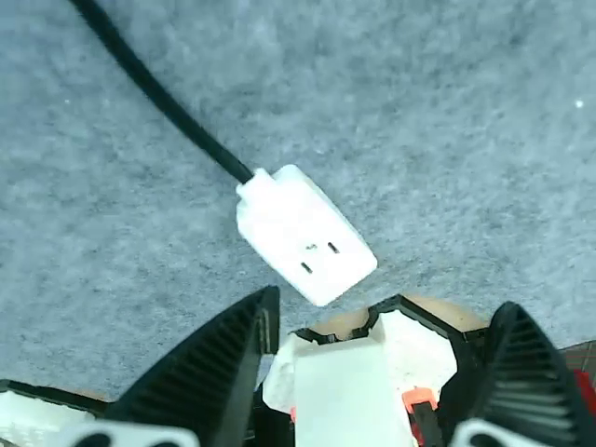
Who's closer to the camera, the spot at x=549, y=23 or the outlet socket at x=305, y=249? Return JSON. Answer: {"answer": "spot at x=549, y=23"}
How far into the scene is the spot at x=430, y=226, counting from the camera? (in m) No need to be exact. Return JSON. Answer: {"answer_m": 0.17}
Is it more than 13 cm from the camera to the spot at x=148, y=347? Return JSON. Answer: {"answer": true}
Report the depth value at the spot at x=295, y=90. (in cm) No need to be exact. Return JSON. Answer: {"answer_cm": 13}
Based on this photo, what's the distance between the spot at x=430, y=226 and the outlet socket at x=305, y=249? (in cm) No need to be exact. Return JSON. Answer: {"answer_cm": 5}
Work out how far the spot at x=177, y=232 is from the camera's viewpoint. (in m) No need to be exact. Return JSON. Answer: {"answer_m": 0.16}
